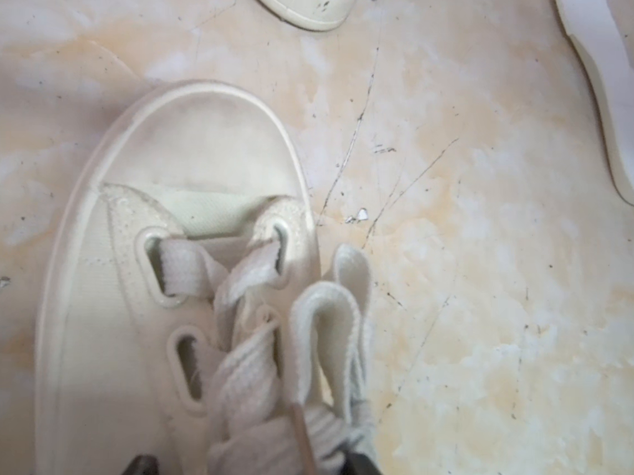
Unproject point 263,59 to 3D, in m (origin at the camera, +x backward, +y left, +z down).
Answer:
(-0.207, 0.031, -0.090)

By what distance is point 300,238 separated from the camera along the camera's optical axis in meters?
0.124

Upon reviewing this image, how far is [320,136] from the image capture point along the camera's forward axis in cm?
21.2

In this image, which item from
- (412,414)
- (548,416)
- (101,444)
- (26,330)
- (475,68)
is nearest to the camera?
(101,444)

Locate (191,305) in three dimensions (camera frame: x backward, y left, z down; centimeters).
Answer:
(-10.3, 3.7, 1.9)

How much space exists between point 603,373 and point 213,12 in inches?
12.37

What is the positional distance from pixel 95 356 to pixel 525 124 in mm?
319

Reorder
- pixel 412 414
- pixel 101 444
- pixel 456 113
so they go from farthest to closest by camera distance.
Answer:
pixel 456 113
pixel 412 414
pixel 101 444

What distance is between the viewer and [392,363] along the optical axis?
194 mm

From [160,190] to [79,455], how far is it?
0.238 feet

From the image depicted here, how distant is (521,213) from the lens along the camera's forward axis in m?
0.279

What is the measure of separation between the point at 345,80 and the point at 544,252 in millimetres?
169

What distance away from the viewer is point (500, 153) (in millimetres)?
286

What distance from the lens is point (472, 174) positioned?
10.44 inches

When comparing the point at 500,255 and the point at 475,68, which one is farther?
the point at 475,68

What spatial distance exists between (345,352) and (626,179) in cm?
33.5

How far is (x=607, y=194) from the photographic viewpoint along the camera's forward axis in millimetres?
337

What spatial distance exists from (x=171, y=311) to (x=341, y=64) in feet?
0.610

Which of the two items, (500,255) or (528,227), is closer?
(500,255)

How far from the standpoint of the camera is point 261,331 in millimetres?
92

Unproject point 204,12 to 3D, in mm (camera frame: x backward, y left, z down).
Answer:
(-197, 60, -111)

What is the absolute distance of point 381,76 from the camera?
0.820 feet
